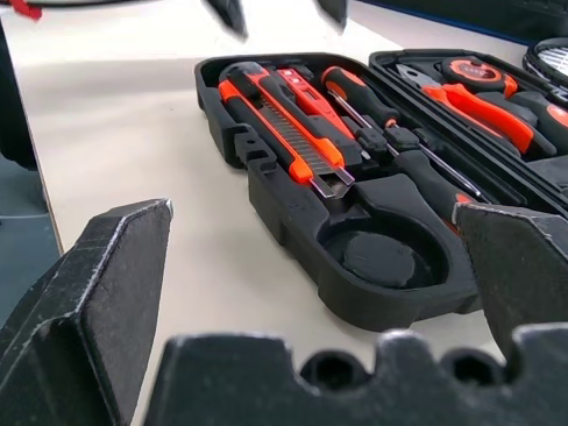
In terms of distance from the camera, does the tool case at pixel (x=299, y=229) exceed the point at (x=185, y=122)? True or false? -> False
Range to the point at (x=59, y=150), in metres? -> About 0.265 metres
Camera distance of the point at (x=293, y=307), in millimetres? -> About 194 millimetres
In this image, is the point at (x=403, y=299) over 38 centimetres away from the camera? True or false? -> False
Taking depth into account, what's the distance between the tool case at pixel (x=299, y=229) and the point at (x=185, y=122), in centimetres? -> About 14.7 centimetres
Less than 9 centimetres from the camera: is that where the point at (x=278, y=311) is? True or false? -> False
